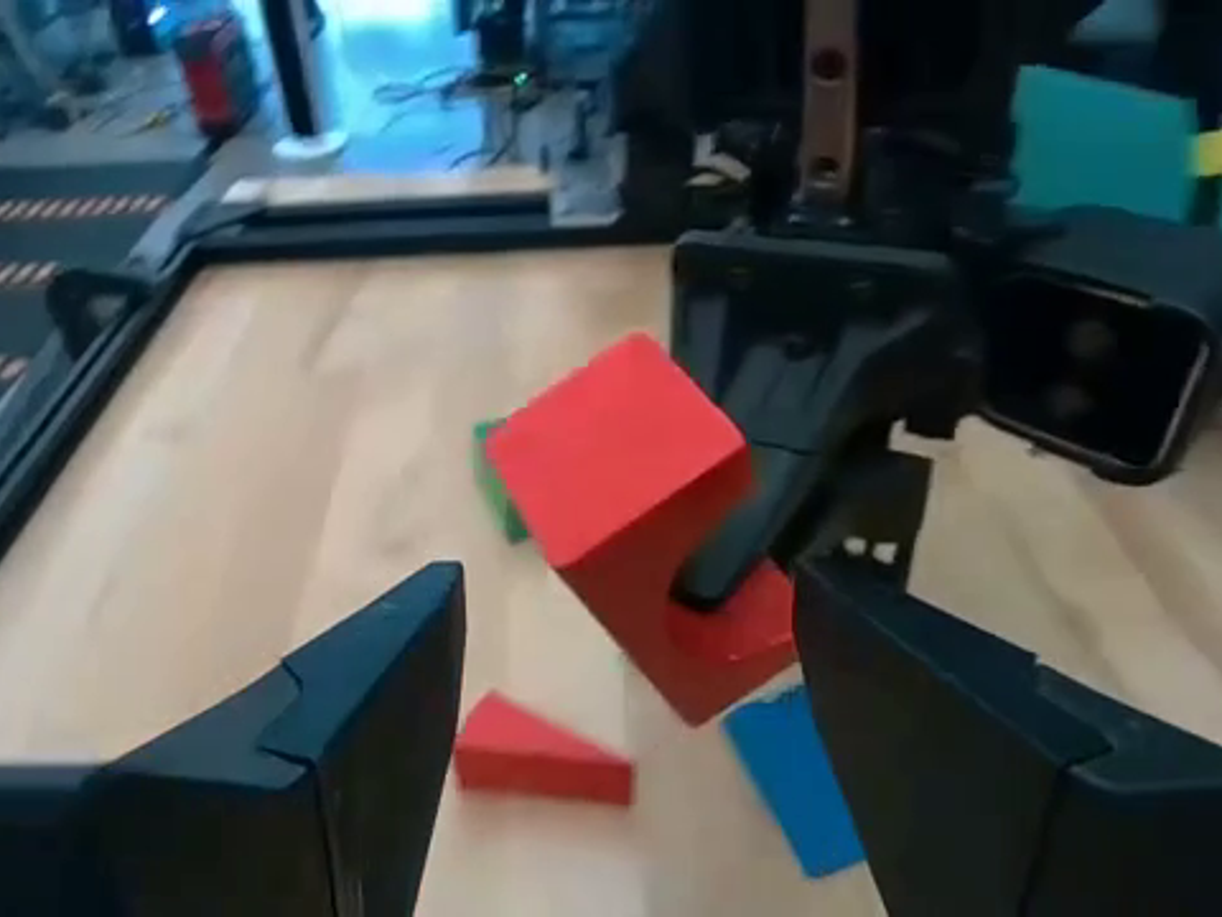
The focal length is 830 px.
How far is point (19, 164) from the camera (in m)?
3.369
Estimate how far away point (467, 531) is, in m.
0.406
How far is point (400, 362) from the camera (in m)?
0.526
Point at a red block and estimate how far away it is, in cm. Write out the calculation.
Pixel: (617, 457)
Edges: (577, 589), (751, 470)
Size in the image = sqrt((751 - 577)^2 + (589 - 470)^2) = 211 px
Real size: about 2.9 cm
Depth = focal length * real size / size in the image = 830 * 2.9 / 211 = 11.4 cm
